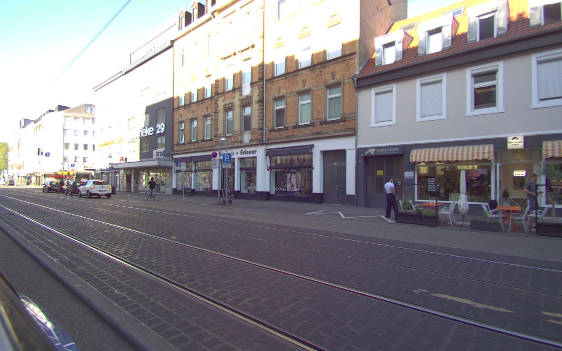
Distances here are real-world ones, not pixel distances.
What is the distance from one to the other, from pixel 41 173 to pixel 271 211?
87846mm

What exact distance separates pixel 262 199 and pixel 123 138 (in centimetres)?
2740

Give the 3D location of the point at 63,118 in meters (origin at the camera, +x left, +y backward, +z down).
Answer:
(48.94, -66.94, -12.54)

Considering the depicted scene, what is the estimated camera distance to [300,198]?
19621 mm

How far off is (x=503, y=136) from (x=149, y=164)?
29.8 metres

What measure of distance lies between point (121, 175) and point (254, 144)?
2616 cm

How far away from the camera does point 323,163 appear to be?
1910 cm

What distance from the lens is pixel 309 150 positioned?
19.1m

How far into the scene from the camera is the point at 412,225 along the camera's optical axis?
1055 centimetres

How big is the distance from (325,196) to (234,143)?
30.6ft

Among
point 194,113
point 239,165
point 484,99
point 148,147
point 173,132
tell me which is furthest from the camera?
point 148,147

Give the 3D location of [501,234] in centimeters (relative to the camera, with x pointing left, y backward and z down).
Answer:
(-681, -884, 177)

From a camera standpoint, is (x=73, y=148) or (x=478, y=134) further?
(x=73, y=148)

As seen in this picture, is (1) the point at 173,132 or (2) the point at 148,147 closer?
(1) the point at 173,132

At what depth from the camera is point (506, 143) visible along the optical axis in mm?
12539

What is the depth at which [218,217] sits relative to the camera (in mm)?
11217

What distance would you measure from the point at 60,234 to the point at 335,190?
14381mm

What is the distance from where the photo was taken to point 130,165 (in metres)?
34.3

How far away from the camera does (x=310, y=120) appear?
63.3 feet

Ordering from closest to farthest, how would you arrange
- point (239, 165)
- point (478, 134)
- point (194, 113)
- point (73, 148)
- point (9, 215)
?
point (9, 215)
point (478, 134)
point (239, 165)
point (194, 113)
point (73, 148)

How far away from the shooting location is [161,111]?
33117mm

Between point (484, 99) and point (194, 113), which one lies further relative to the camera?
point (194, 113)

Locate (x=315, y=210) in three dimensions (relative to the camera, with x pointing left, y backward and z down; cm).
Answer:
(-209, -1570, 187)
